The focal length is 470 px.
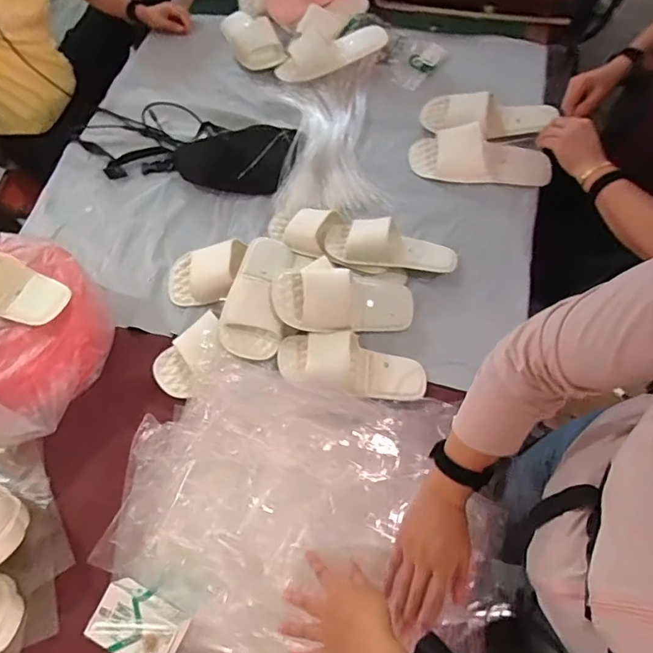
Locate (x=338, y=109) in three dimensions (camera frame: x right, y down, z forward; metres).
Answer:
(0.025, -0.445, 0.956)

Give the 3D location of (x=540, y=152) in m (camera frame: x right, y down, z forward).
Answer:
(0.403, -0.329, 0.875)

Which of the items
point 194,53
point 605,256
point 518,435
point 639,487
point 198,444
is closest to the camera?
point 639,487

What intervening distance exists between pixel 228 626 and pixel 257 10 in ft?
3.971

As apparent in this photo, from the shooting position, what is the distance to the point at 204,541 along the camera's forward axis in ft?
2.003

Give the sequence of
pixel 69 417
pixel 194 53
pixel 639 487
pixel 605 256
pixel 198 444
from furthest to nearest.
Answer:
pixel 194 53 > pixel 605 256 > pixel 69 417 > pixel 198 444 > pixel 639 487

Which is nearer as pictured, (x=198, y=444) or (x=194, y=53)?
(x=198, y=444)

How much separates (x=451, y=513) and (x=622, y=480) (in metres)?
0.262

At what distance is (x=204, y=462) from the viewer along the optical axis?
0.634 meters

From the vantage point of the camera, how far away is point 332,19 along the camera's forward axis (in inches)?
38.24

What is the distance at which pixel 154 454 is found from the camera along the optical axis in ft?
2.154

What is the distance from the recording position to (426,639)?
1.549 ft

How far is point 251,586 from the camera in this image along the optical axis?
1.945 feet

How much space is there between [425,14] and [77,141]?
2.603ft

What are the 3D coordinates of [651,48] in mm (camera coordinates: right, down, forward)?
(591, -506, 838)

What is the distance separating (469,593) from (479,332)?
39.2 centimetres

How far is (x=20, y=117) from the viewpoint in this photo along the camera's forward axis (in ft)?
3.516

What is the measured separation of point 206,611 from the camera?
0.601 m

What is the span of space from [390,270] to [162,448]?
447 mm

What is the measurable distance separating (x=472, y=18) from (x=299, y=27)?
388mm

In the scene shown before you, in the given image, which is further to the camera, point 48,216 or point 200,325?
point 48,216

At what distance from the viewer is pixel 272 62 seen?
1.017 metres
